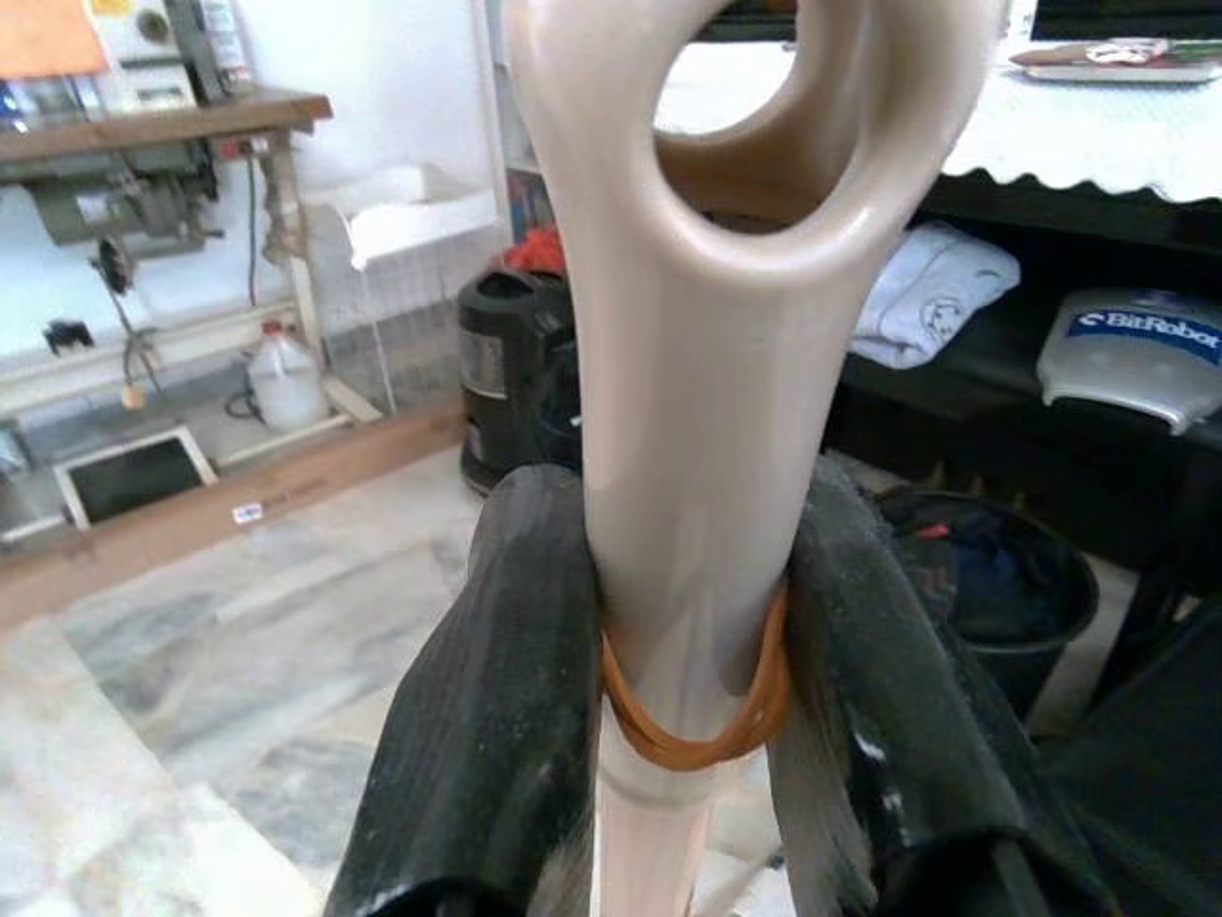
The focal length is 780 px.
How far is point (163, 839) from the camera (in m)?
0.940
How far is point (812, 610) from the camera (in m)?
0.071
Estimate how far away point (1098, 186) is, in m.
0.817
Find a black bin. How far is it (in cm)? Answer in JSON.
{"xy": [1016, 591], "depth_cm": 87.4}
